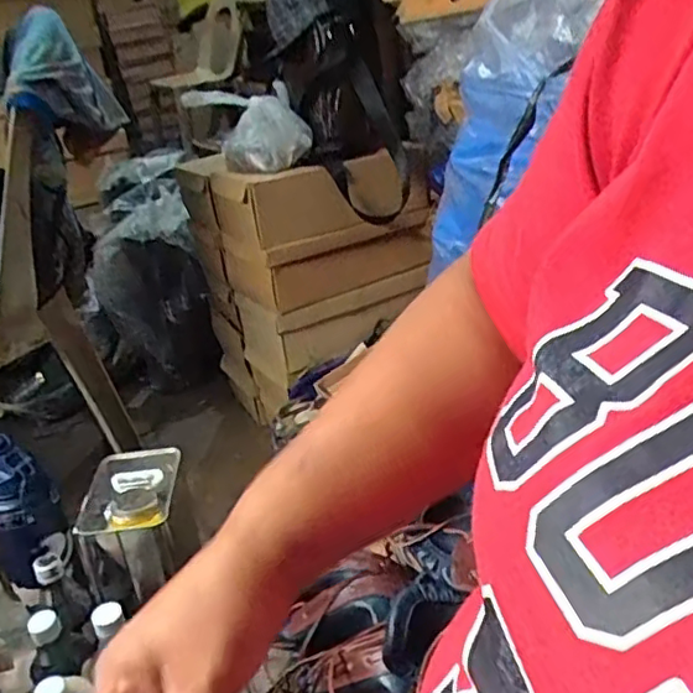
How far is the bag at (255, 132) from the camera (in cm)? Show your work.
Endpoints: (180, 97), (311, 147)
Real span ≈ 23.0 cm
Span in pixels = √((311 - 180)² + (147 - 97)²) = 140 px
Focal length ≈ 700 px
Distance from the camera = focal length × real span / span in pixels = 700 × 23.0 / 140 = 115.0 cm
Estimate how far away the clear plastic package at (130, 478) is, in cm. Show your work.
Endpoints: (74, 532), (180, 450)
Real span ≈ 16.7 cm
Span in pixels = √((180 - 74)² + (532 - 450)²) = 134 px
Distance from the camera = focal length × real span / span in pixels = 700 × 16.7 / 134 = 87.2 cm
